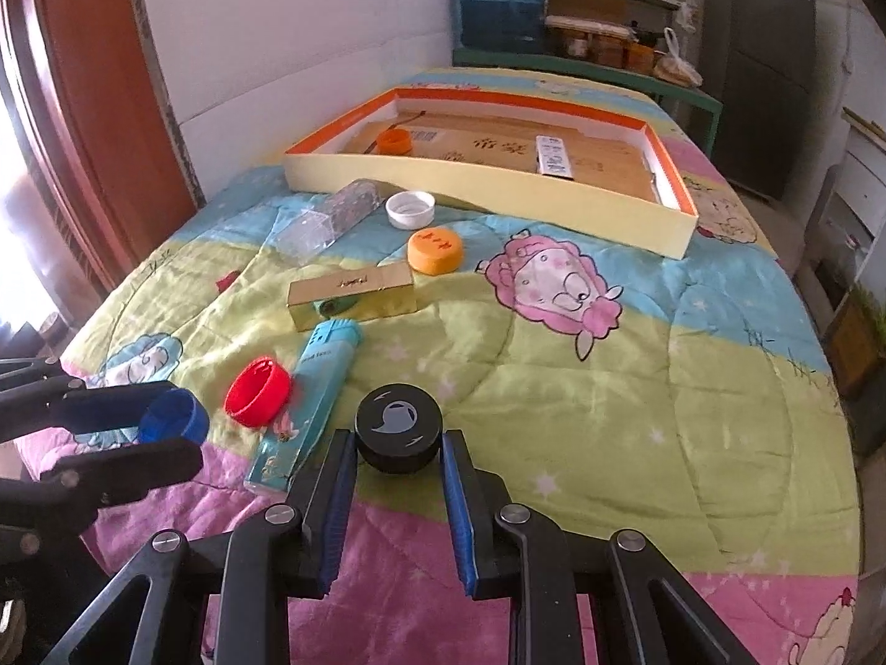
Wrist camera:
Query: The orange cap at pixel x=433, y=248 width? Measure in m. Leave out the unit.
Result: 0.029
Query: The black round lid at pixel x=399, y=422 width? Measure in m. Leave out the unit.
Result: 0.028
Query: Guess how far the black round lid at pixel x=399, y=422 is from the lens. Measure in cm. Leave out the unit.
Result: 12.2
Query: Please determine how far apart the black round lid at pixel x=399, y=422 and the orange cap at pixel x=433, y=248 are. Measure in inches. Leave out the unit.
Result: 4.2
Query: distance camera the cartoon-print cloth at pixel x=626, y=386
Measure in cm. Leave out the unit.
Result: 14.2
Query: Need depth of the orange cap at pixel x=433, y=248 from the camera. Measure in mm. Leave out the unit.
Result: 196
